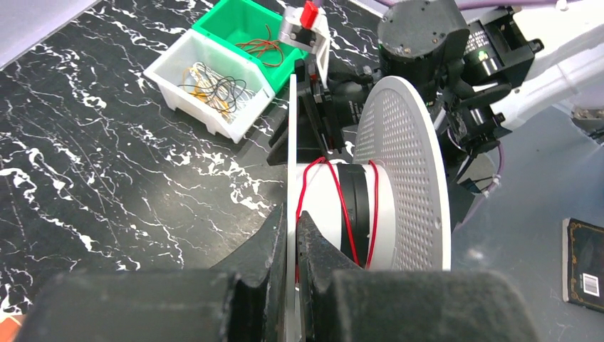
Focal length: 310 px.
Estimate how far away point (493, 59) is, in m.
0.29
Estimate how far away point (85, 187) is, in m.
0.49
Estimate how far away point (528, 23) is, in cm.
28.5
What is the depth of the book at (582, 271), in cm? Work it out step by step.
True size ≈ 14.6 cm
Edges: (582, 221), (582, 306)
Size in pixels = 306 − 221 = 85 px
Depth = focal length × true size ÷ size in pixels = 310 × 14.6 ÷ 85 = 53.2 cm
